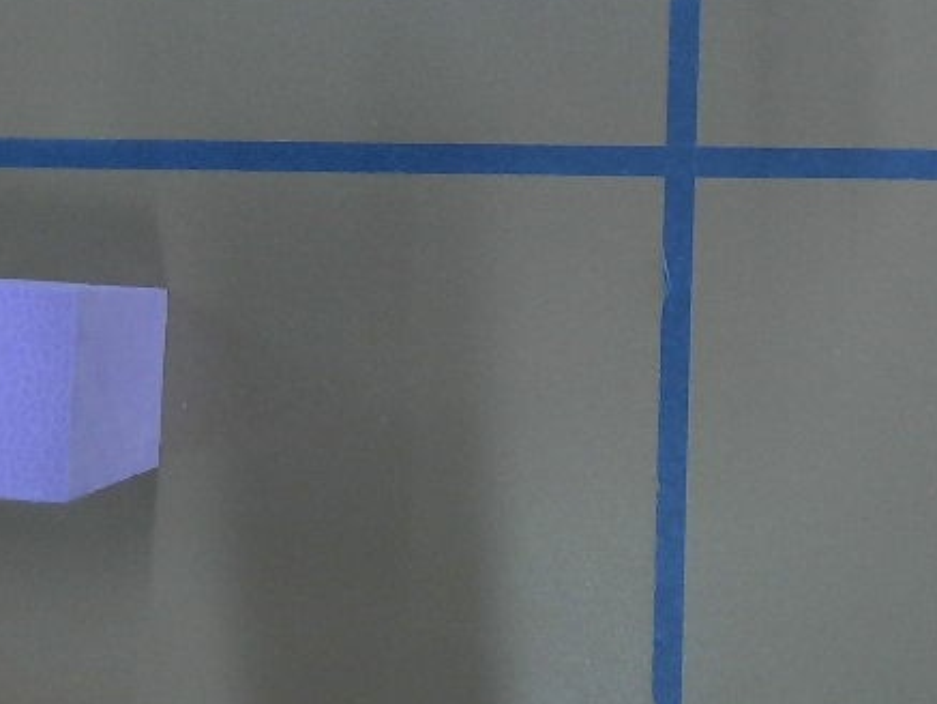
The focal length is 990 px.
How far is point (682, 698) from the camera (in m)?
0.336
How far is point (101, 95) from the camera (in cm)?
33.4
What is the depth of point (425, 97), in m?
0.331
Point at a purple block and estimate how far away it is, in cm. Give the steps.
Position in the image: (13, 387)
Endpoints: (8, 497), (19, 283)
Size in the image = √((19 - 8)² + (497 - 283)²) = 214 px
Physical size ≈ 6.0 cm
Distance = focal length × physical size / size in the image = 990 × 6.0 / 214 = 27.8 cm
